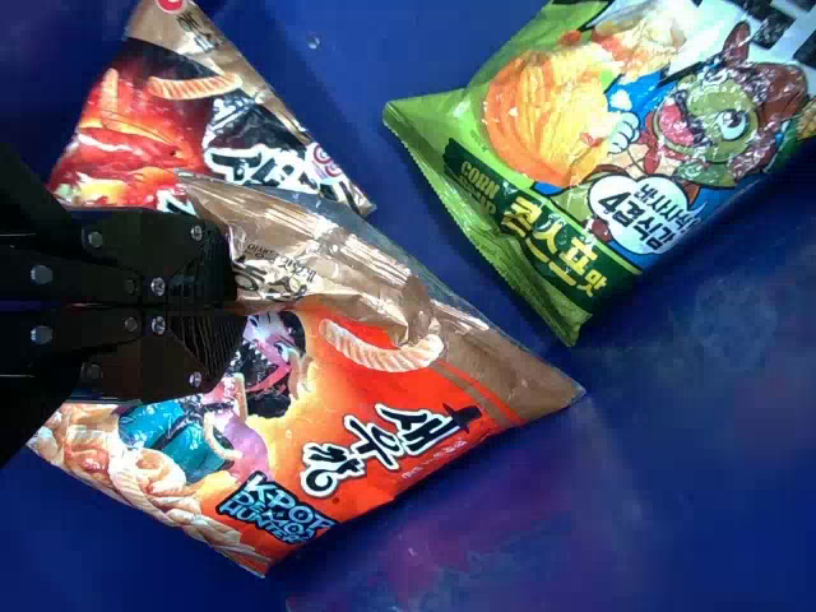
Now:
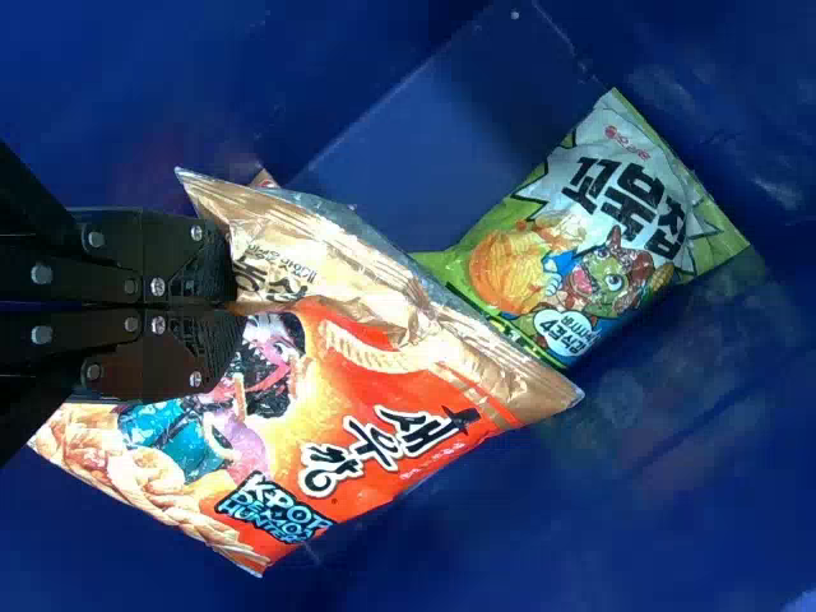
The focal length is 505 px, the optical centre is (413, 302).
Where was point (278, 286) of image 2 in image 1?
moved
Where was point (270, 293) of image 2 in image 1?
moved
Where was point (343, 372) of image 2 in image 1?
moved
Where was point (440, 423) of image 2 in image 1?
moved
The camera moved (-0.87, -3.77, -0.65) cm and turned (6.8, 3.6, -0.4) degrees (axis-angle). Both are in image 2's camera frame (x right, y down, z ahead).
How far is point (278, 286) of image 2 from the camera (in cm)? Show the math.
In image 1: it moved, so can't triangulate
Estimated depth ≈ 14.9 cm
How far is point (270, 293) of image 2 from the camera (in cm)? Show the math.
In image 1: it moved, so can't triangulate
Estimated depth ≈ 15.1 cm
